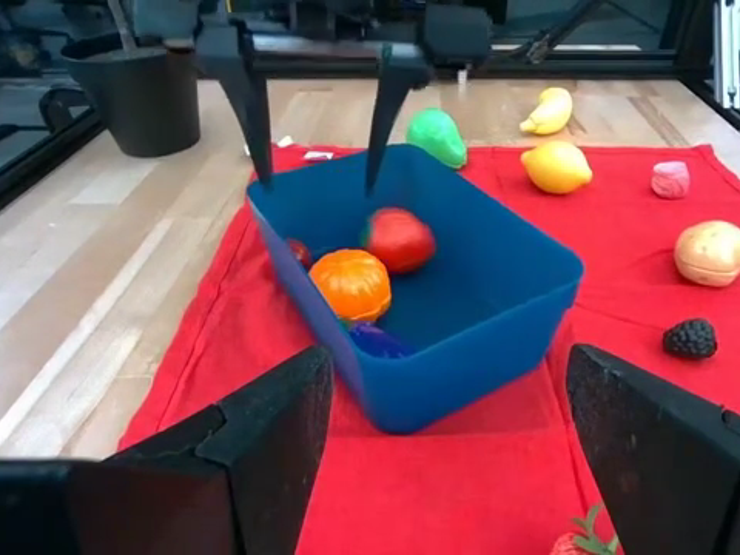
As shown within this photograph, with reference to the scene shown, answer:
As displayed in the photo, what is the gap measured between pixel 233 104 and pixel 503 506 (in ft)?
0.80

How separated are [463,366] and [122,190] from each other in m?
0.38

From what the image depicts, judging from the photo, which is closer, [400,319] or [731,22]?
[400,319]

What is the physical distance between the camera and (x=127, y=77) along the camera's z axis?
1.501 feet

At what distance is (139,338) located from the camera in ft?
1.01

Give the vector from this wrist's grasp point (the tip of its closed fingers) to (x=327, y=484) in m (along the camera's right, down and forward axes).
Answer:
(-0.036, 0.072, 0.114)

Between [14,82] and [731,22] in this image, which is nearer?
[731,22]

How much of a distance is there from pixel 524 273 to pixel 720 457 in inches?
9.11

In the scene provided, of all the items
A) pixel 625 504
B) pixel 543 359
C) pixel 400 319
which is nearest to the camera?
pixel 625 504

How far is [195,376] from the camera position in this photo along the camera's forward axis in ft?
0.92

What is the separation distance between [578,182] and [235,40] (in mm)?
282

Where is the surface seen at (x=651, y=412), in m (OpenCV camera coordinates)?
(0.042, 0.020, 0.072)

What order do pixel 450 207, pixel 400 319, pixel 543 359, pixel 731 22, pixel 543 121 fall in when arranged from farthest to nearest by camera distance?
pixel 731 22, pixel 543 121, pixel 450 207, pixel 400 319, pixel 543 359

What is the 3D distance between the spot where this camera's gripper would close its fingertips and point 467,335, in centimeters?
9.9

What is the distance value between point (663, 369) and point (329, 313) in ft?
0.60

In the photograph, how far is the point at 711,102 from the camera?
0.58 m

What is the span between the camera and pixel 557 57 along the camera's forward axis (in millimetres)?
661

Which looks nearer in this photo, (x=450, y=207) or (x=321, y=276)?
(x=321, y=276)

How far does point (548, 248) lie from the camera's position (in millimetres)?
262

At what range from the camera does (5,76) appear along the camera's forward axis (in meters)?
3.58

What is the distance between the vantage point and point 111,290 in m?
0.35

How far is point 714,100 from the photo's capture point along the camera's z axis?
1.909 ft

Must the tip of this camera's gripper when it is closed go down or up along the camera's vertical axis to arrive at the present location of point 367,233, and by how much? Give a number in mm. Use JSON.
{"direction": "up", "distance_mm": 49}

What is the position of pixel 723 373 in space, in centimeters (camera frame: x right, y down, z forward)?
(19.1, 5.2, 25.4)

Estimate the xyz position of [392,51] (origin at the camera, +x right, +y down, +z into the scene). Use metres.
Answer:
(0.012, -0.120, 0.266)

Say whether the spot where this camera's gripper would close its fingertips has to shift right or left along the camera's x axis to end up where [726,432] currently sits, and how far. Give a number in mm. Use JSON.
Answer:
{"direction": "right", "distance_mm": 30}

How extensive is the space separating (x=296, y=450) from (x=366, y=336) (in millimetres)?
182
